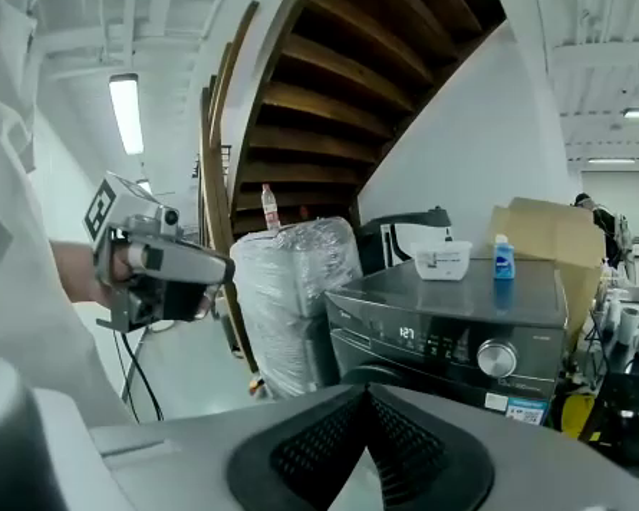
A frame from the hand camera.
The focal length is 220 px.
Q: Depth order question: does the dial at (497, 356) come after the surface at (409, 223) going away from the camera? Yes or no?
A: No.
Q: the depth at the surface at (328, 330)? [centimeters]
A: 98.4 centimeters.
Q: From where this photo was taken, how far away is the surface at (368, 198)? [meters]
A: 2.193 meters.
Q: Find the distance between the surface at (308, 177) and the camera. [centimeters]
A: 179.5 centimeters.
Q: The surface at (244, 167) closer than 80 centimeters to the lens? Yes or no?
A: No.
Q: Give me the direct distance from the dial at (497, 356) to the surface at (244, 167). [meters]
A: 1.572 meters.
